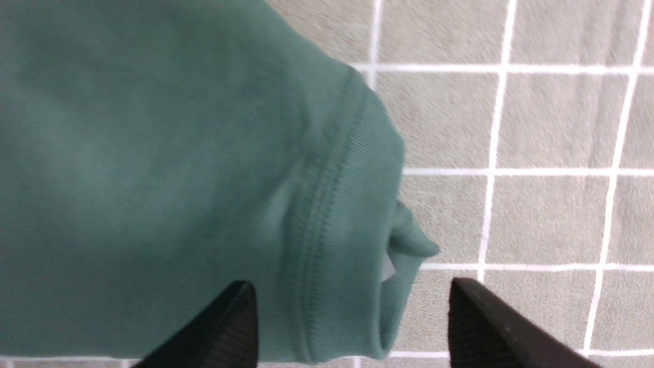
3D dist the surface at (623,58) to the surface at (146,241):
8.6 in
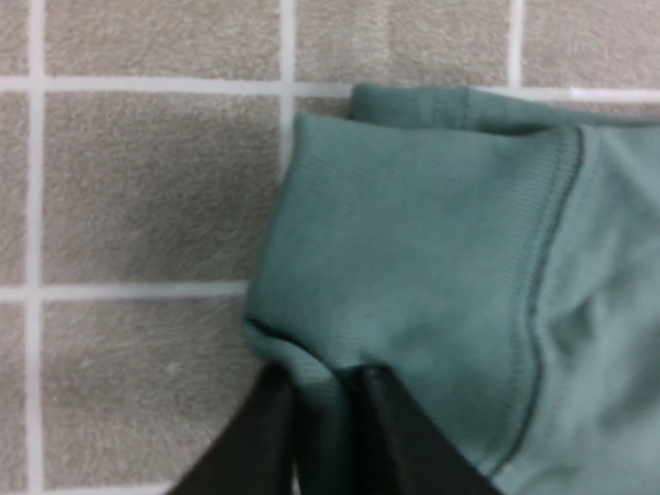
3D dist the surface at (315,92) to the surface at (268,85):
0.4 in
